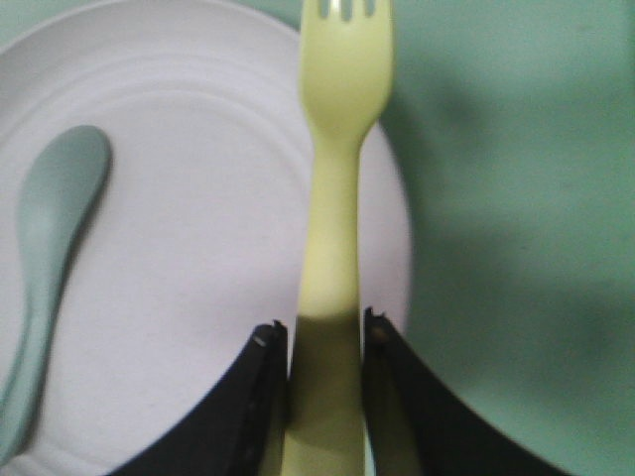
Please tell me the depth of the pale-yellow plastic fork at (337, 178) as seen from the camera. I'd say 12.3 cm.
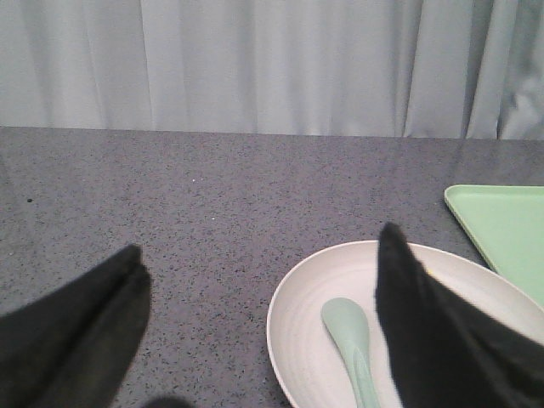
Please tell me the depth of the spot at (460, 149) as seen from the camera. I'd say 69.6 cm.
